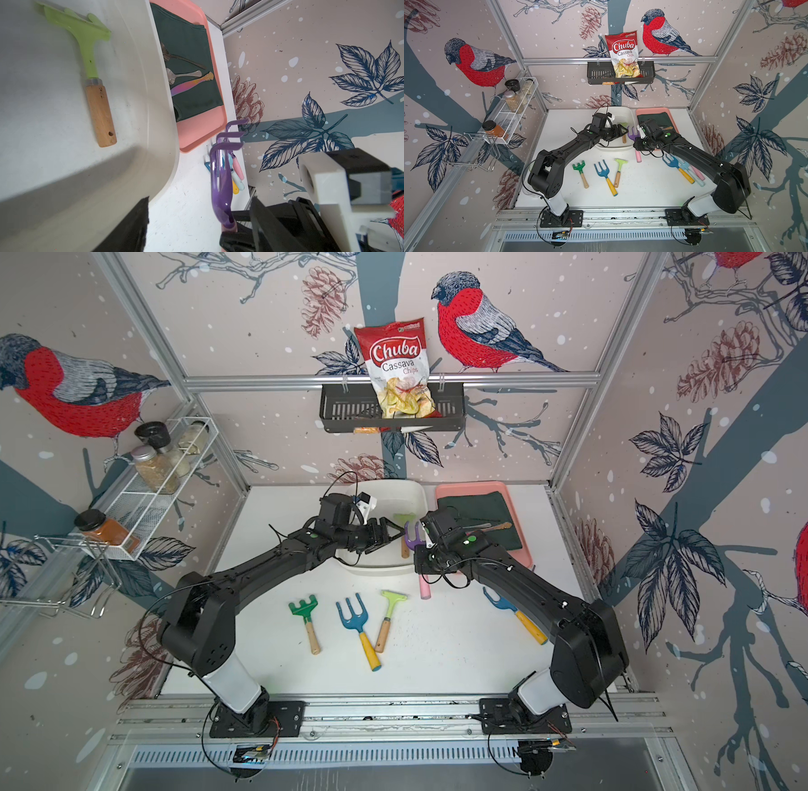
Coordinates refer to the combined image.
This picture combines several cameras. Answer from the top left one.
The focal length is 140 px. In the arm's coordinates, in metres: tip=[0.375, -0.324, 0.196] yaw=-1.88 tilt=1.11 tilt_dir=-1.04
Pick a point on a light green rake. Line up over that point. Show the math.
Light green rake: pixel (95, 87)
Going straight down, the gripper lands at: (98, 183)
Gap right in the picture ≈ -0.032 m
Gap up in the picture ≈ 0.116 m
Picture right, in the arm's axes = (cos(yaw), sin(yaw)) = (cos(-1.88), sin(-1.88)) = (-0.304, -0.953)
Picture up, in the arm's axes = (-sin(yaw), cos(yaw)) = (0.953, -0.304)
Move = gap right × picture right + gap up × picture up = -0.032 × (-0.304, -0.953) + 0.116 × (0.953, -0.304) = (0.120, -0.005) m
Goal = tip + move = (0.375, -0.324) + (0.120, -0.005) = (0.495, -0.329) m
Distance to move = √(0.120² + (-0.005)²) = 0.120 m
Lined up before moving (within 0.02 m)? 0.120 ≥ 0.02, so no
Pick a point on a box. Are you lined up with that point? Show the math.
Box: pixel (153, 108)
Going straight down, the gripper lands at: (98, 183)
Gap right in the picture ≈ 0.045 m
Gap up in the picture ≈ 0.106 m
Picture right, in the arm's axes = (cos(yaw), sin(yaw)) = (cos(-1.88), sin(-1.88)) = (-0.304, -0.953)
Picture up, in the arm's axes = (-sin(yaw), cos(yaw)) = (0.953, -0.304)
Move = gap right × picture right + gap up × picture up = 0.045 × (-0.304, -0.953) + 0.106 × (0.953, -0.304) = (0.087, -0.075) m
Goal = tip + move = (0.375, -0.324) + (0.087, -0.075) = (0.462, -0.399) m
Distance to move = √(0.087² + (-0.075)²) = 0.115 m
Lined up (within 0.02 m)? 0.115 ≥ 0.02, so no
